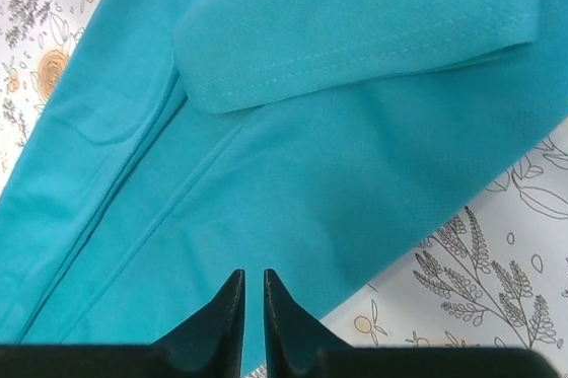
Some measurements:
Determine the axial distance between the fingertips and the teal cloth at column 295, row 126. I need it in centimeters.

8 centimeters from the fingertips.

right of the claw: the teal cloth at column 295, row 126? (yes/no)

yes

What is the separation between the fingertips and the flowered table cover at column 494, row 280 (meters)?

0.10 meters away.

